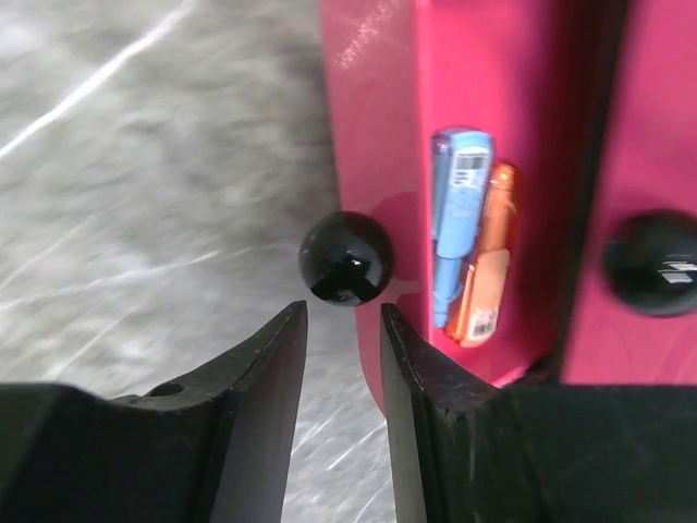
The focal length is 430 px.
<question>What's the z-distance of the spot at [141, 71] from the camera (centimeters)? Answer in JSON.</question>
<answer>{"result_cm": 16.1}</answer>
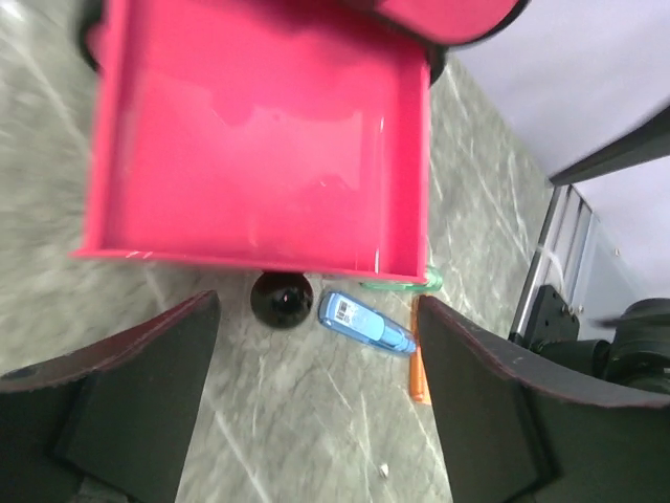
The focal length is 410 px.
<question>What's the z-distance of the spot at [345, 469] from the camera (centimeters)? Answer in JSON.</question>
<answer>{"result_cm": 26.7}</answer>
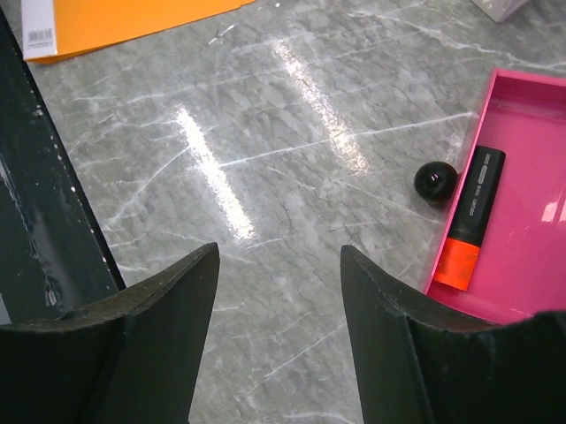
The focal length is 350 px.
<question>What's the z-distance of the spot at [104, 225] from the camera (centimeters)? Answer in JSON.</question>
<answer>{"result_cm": 33.0}</answer>
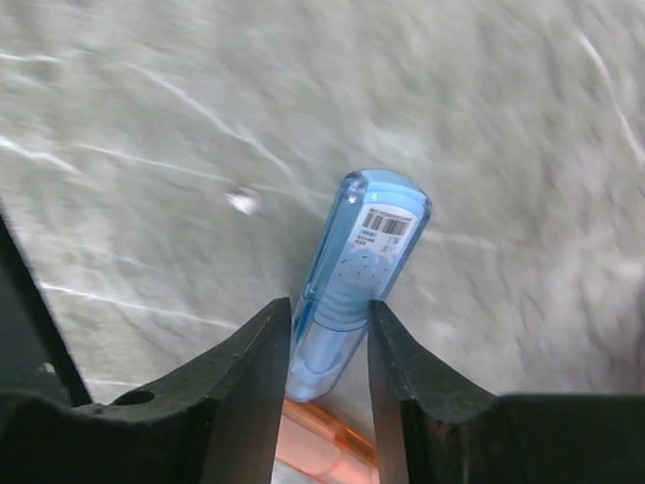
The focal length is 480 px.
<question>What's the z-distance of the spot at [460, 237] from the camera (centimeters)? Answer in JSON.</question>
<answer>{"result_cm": 14.9}</answer>
